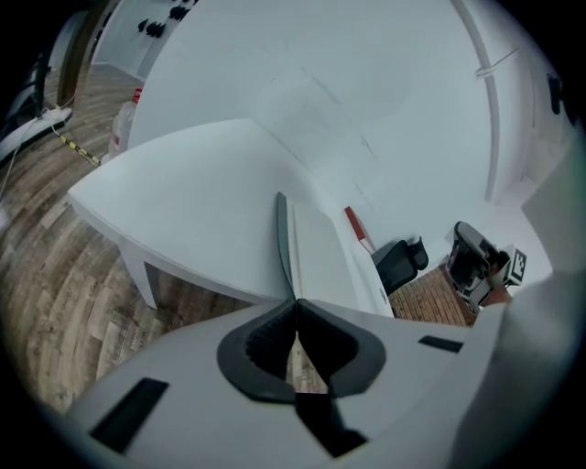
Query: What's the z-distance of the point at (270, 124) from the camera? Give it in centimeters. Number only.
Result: 46.5
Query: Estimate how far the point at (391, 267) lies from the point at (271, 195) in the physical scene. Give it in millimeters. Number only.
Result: 1258
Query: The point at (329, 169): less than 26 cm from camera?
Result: No.
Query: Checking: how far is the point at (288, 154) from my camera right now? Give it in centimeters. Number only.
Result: 51.8
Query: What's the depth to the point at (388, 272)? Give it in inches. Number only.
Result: 42.0
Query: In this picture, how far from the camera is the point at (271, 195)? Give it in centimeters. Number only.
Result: 23.8
